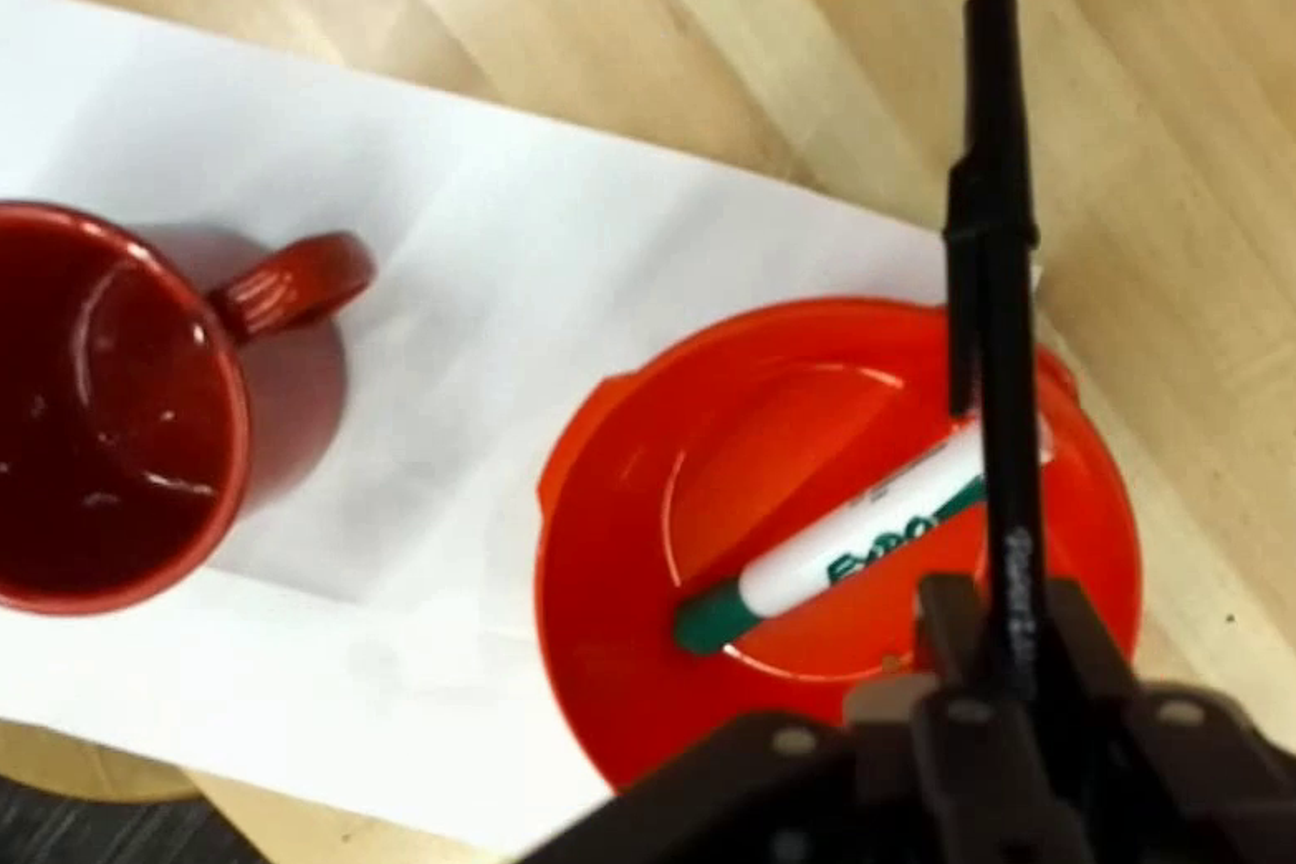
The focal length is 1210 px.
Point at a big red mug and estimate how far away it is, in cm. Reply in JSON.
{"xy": [80, 401], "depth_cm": 34.8}
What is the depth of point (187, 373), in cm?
34.9
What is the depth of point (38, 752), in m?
0.721
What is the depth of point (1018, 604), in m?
0.148
